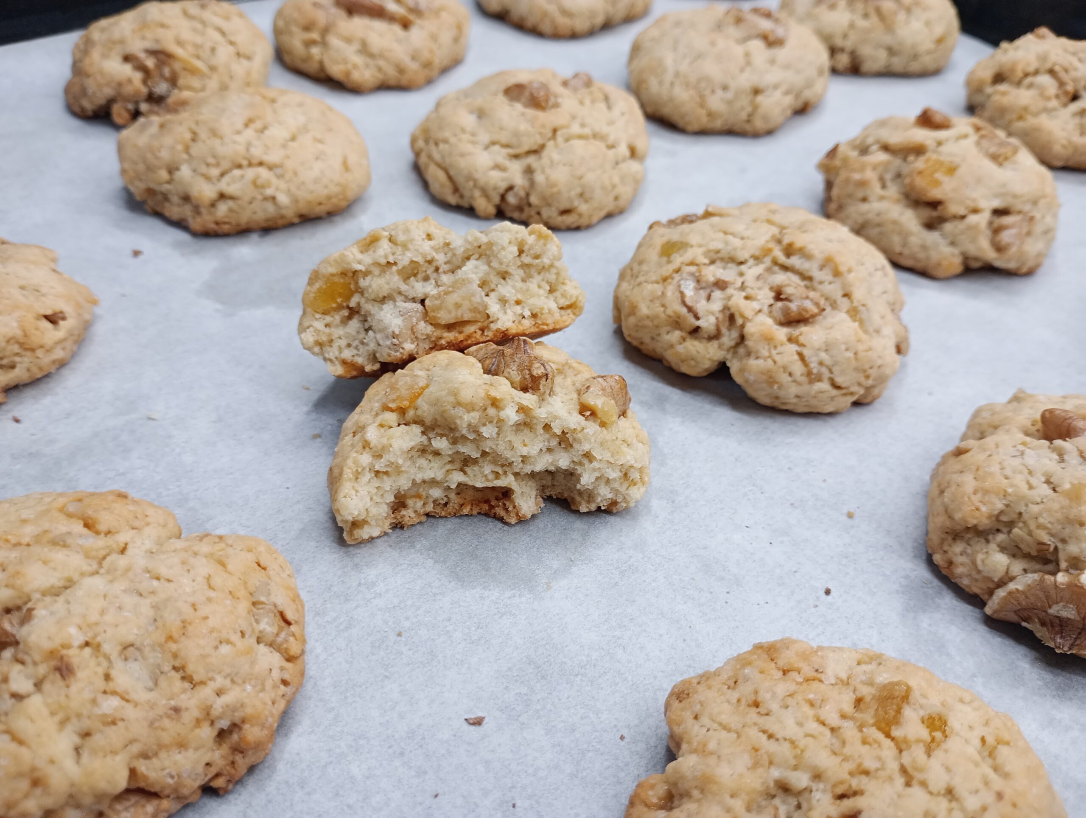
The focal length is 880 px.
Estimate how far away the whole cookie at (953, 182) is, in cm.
23.8
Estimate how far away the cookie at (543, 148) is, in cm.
25.1
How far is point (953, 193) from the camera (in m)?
0.23
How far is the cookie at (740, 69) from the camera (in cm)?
29.4
